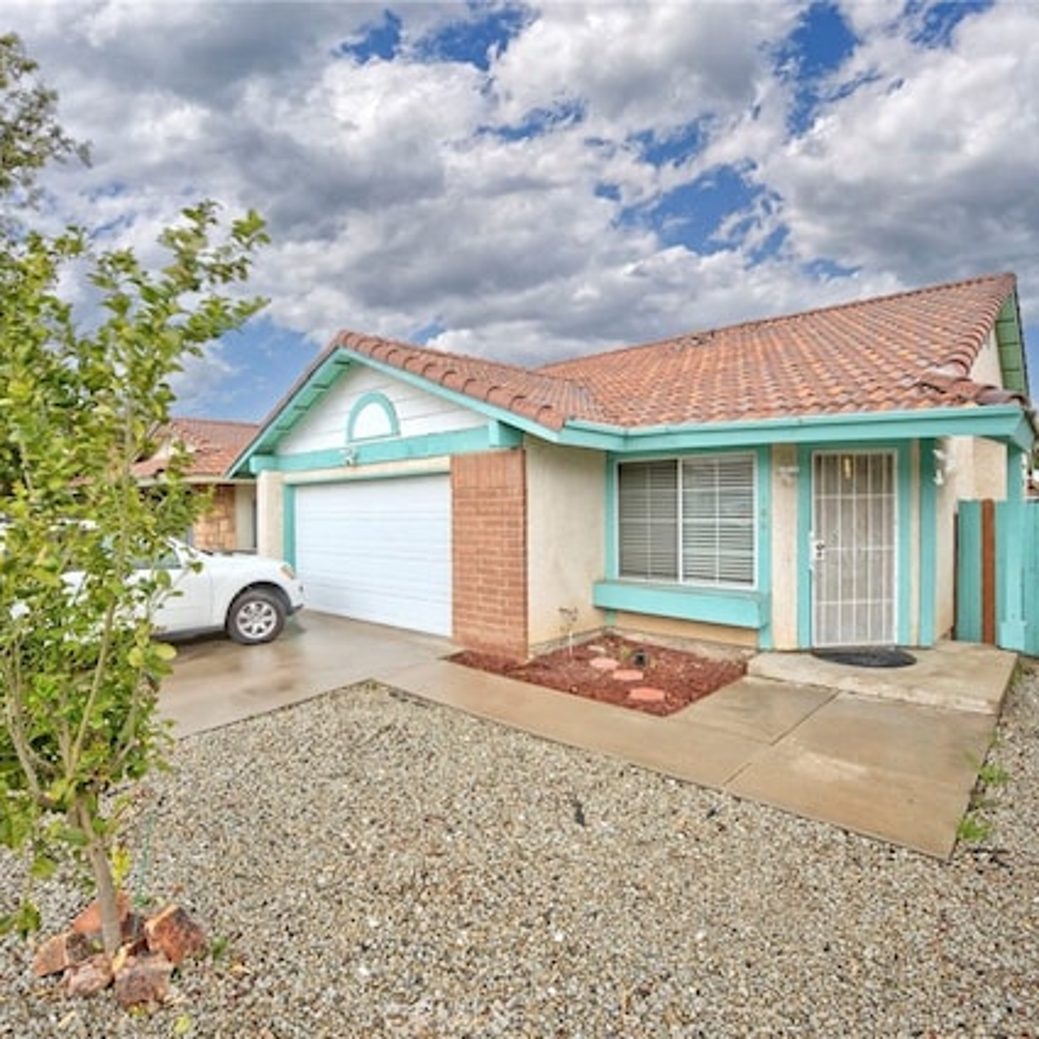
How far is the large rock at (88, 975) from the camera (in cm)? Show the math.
Opposite edges: (63, 980), (112, 979)
Real size ≈ 19.1 cm
Size in pixels = √((112 - 63)² + (980 - 979)²) = 49 px
Focal length ≈ 650 px
Depth = focal length × real size / size in pixels = 650 × 19.1 / 49 = 253.4 cm
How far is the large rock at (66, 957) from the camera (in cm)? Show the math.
Opposite edges: (32, 972), (88, 938)
Real size ≈ 26.6 cm
Size in pixels = √((88 - 32)² + (972 - 938)²) = 66 px
Depth = focal length × real size / size in pixels = 650 × 26.6 / 66 = 262.0 cm
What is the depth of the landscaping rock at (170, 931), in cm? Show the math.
Opposite edges: (147, 949), (199, 925)
Real size ≈ 23.8 cm
Size in pixels = √((199 - 147)² + (949 - 925)²) = 57 px
Depth = focal length × real size / size in pixels = 650 × 23.8 / 57 = 271.4 cm
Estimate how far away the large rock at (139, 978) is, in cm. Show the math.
Opposite edges: (113, 981), (170, 981)
Real size ≈ 21.7 cm
Size in pixels = 170 - 113 = 57 px
Depth = focal length × real size / size in pixels = 650 × 21.7 / 57 = 247.5 cm
